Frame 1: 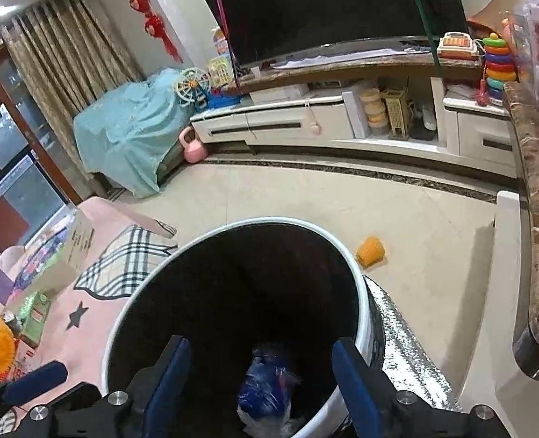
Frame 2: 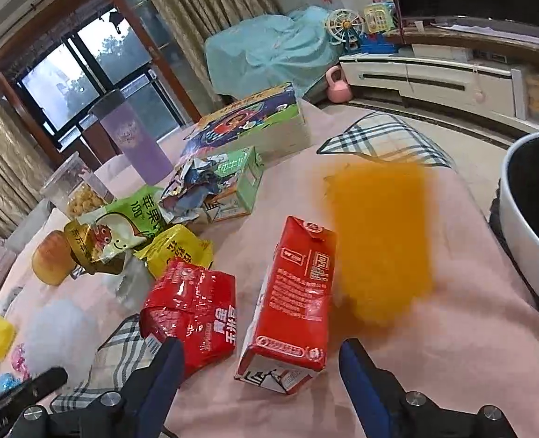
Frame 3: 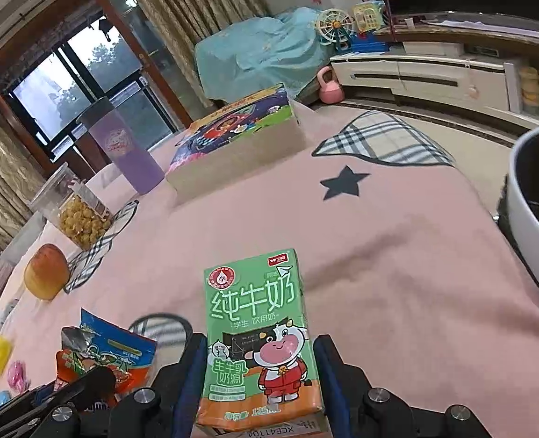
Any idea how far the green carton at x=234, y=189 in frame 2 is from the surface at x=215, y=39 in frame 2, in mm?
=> ~2379 millimetres
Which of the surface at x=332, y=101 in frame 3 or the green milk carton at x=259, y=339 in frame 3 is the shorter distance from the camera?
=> The green milk carton at x=259, y=339 in frame 3.
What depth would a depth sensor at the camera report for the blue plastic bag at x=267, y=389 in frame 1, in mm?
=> Estimated at 244 millimetres.
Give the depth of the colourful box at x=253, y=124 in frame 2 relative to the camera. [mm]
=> The camera is 361 millimetres from the colourful box at x=253, y=124 in frame 2.
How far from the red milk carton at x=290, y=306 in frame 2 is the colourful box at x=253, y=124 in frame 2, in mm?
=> They're about 287 millimetres apart.
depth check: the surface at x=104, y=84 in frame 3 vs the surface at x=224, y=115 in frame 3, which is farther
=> The surface at x=104, y=84 in frame 3.
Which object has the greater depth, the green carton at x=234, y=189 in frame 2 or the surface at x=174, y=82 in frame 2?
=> The surface at x=174, y=82 in frame 2 is farther.
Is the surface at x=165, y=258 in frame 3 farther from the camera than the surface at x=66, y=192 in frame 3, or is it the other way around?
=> The surface at x=66, y=192 in frame 3 is further.
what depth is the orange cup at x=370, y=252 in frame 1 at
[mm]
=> Close to 787 millimetres.
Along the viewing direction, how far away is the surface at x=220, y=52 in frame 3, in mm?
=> Close to 1917 millimetres.
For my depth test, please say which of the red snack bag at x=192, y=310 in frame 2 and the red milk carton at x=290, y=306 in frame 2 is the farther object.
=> The red snack bag sits farther back.
